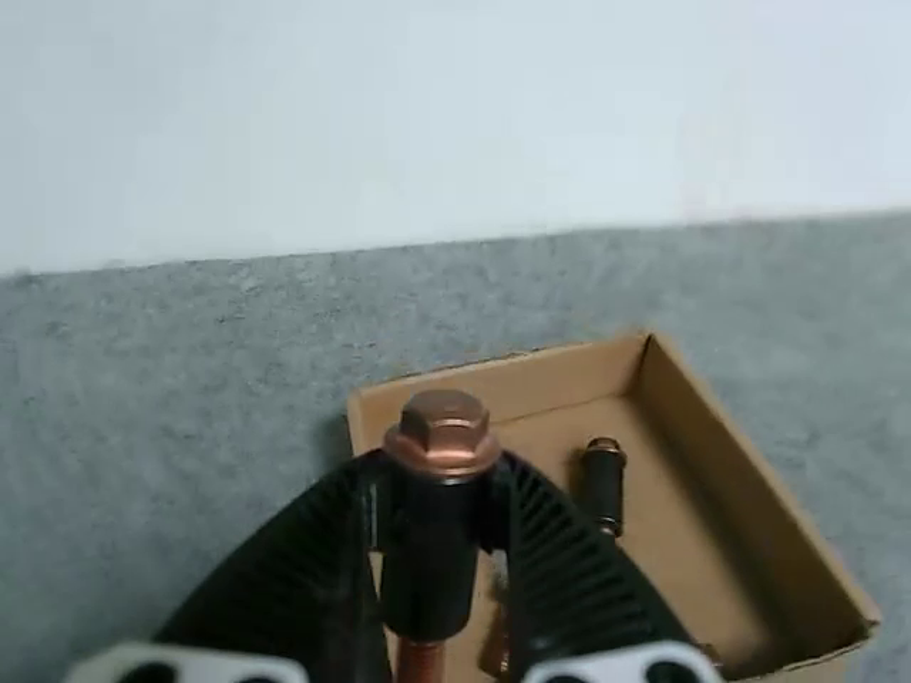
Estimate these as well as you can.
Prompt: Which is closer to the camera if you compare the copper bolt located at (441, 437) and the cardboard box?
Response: the copper bolt

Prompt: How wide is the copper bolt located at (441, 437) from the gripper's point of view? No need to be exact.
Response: 0.02 m

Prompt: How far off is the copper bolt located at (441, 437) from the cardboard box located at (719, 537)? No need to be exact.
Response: 0.21 m

